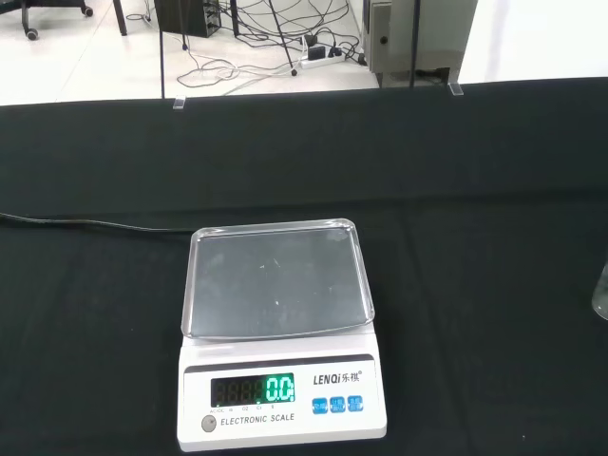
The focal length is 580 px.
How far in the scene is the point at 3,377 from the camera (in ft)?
1.974

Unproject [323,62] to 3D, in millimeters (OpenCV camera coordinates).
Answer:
(83, -827, 2882)

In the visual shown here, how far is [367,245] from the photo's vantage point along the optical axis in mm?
742

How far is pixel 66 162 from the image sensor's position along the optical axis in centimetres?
89.5

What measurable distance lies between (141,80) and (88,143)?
193.7cm

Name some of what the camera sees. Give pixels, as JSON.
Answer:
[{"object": "beaker", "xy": [601, 295]}]

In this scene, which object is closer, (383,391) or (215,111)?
(383,391)

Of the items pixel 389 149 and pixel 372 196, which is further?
pixel 389 149

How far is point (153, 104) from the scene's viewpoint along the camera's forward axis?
1.033 m

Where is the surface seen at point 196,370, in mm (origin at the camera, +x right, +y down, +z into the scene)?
(-103, 133, 544)

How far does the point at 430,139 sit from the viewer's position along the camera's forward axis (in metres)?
0.931

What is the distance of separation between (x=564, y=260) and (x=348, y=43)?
2550 millimetres

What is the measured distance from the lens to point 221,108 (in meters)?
1.018

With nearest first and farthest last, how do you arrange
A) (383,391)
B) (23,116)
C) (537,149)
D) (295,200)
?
(383,391)
(295,200)
(537,149)
(23,116)

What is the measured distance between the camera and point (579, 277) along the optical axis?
69.5 cm

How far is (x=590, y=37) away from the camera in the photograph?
1.589 meters

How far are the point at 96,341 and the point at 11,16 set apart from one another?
3.371 metres

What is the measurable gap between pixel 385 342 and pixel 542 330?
173 millimetres
